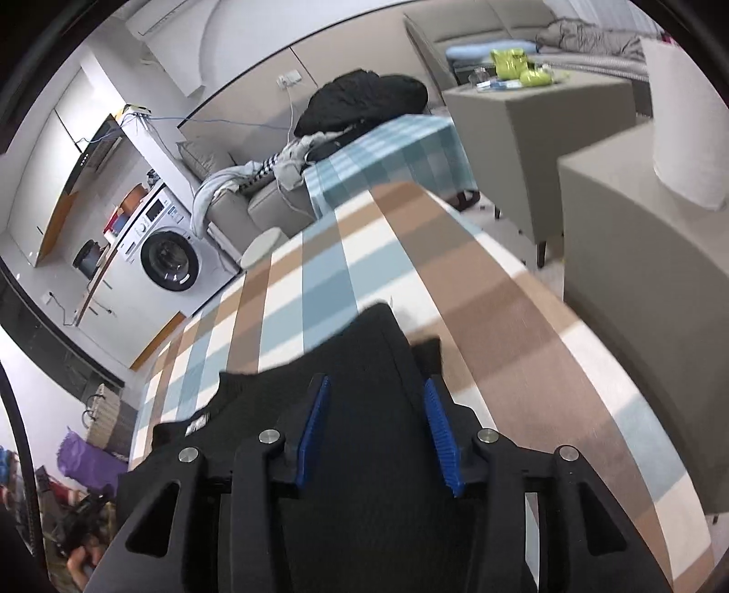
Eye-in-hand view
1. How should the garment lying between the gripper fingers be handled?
Grasp a fold of the fabric gently and lift it slowly so that it does not snag or drag.
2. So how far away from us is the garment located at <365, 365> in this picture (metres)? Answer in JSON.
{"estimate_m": 0.226}
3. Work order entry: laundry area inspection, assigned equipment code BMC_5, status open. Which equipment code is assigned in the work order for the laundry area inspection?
BMC_5
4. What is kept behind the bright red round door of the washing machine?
The round door is dark, not red.
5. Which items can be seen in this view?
The view includes a gripper, a garment on a checkered tablecloth, a washing machine, a second cloth-covered table, cabinets and a sofa.
